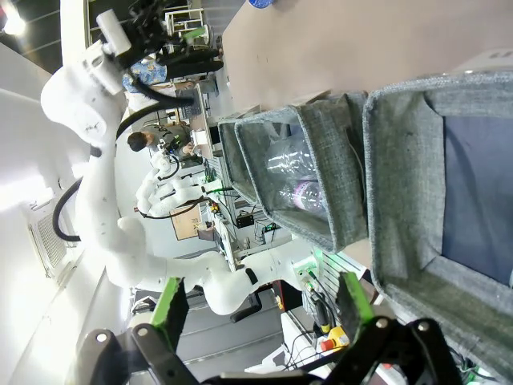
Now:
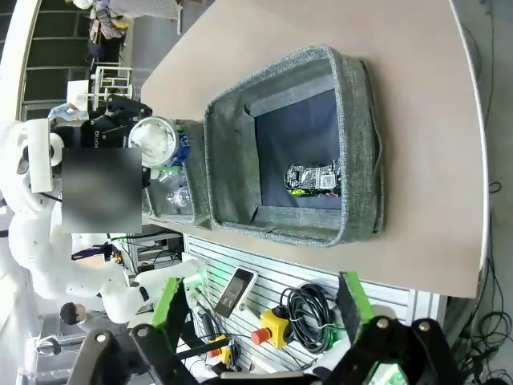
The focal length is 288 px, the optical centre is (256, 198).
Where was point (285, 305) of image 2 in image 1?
hidden
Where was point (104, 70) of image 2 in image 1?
[174, 15]
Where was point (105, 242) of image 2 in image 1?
[200, 196]
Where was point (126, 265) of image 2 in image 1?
[223, 214]
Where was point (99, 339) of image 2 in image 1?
on the gripper
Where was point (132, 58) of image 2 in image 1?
[202, 0]
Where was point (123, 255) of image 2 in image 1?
[219, 206]
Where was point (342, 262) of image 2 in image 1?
out of view
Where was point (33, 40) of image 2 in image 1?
[89, 1]
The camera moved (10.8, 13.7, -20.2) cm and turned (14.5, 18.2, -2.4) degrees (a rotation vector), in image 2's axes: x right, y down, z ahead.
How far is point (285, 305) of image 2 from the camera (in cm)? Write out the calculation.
In image 1: hidden, so can't triangulate
Depth ≈ 70.1 cm
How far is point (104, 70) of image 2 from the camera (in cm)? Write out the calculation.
In image 1: (174, 15)
Lens distortion: too large to triangulate
Depth ≈ 436.5 cm
